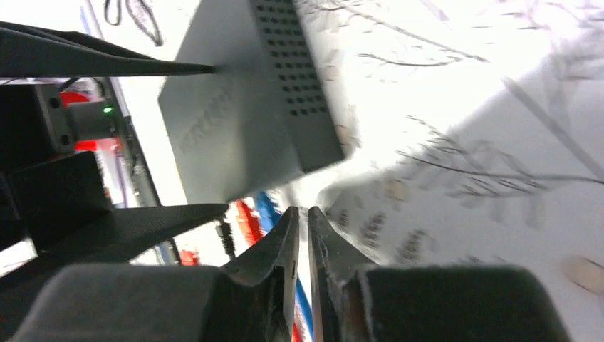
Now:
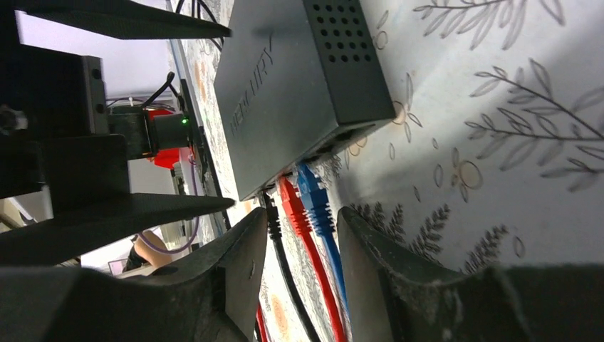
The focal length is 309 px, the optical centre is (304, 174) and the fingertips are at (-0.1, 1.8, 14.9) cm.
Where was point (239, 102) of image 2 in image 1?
[191, 125]
